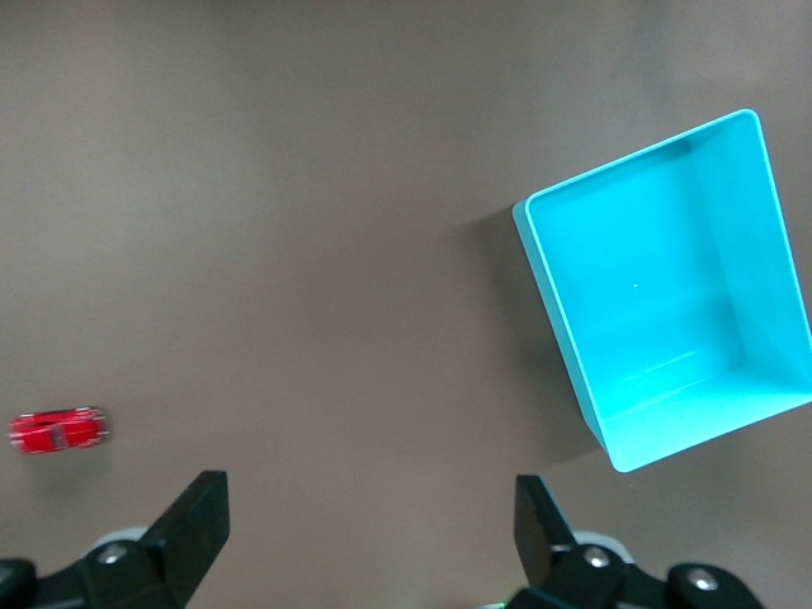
If the left and right halves of the photo were swapped, would the red beetle toy end up in the right half?
(A) yes (B) no
-> A
If this photo were mirrored left to right, would the blue box at x=657, y=250 end up on the right half?
(A) yes (B) no
-> B
